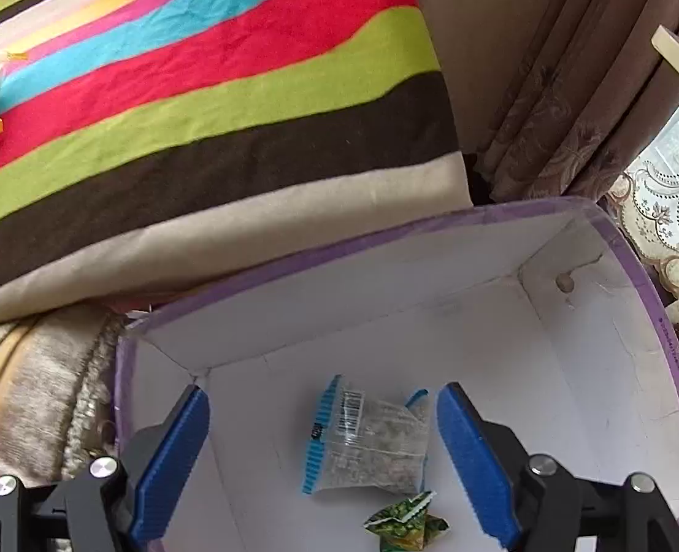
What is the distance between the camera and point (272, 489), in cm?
Approx. 22.6 centimeters
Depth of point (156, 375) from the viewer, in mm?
Approx. 174 millimeters
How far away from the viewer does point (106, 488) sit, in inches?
Approx. 2.3 inches
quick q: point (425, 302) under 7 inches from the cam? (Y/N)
N
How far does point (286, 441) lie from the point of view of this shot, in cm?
Approx. 24.2 centimeters
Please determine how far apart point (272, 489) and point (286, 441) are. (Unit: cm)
Approx. 3.6 centimeters
